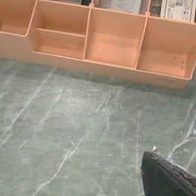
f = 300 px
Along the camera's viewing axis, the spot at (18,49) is forty-seven centimetres out.
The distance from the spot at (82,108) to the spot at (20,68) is thirteen centimetres.
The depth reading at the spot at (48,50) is fifty centimetres.
